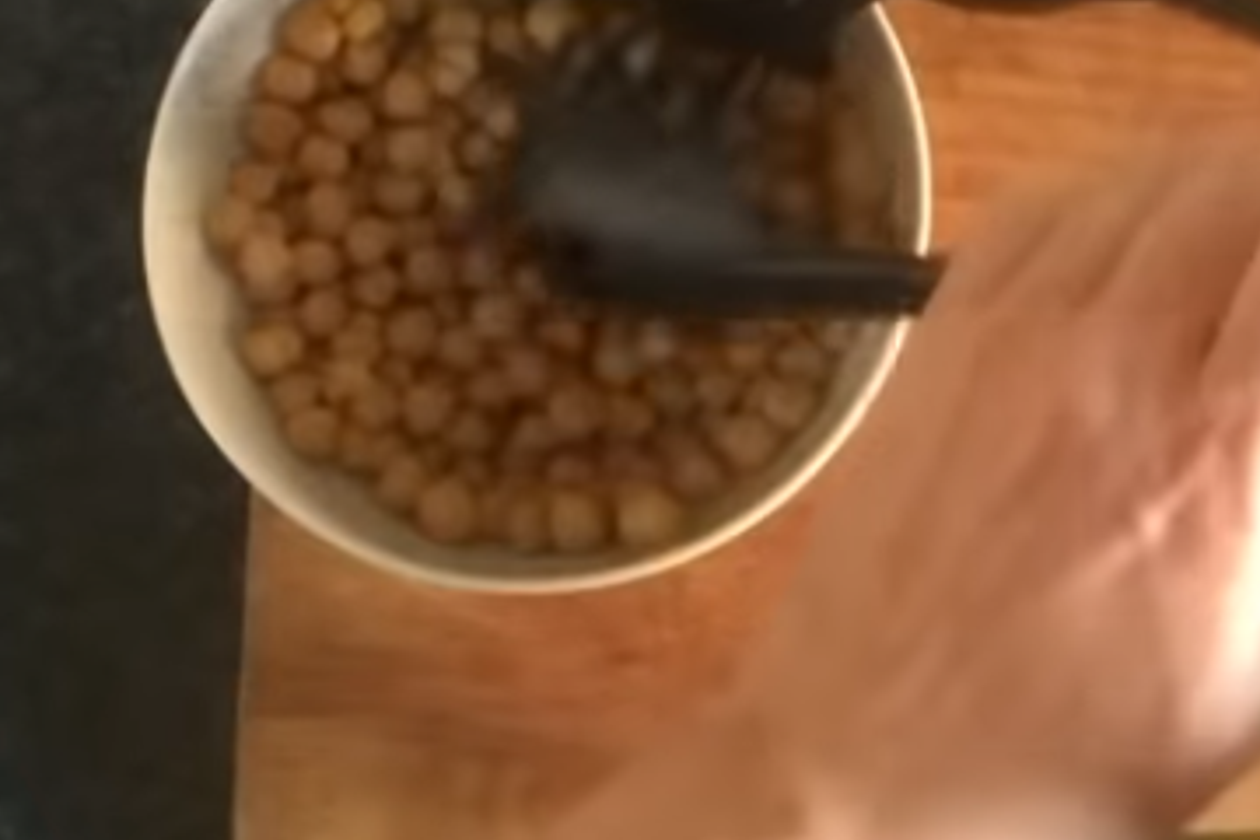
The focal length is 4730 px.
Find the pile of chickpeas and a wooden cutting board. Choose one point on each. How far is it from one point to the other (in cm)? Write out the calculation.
Pile of chickpeas: pixel (467, 292), depth ≈ 98.1 cm
Wooden cutting board: pixel (1006, 99), depth ≈ 98.5 cm
Gap across the image ≈ 11.9 cm
Depth gap = 98.5 − 98.1 = 0.4 cm
Straight-line distance = √(gap across the image² + depth gap²) = √(11.9² + 0.4²) = 11.9 cm
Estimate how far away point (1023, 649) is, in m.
0.801
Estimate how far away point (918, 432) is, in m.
0.830
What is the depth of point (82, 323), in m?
1.257
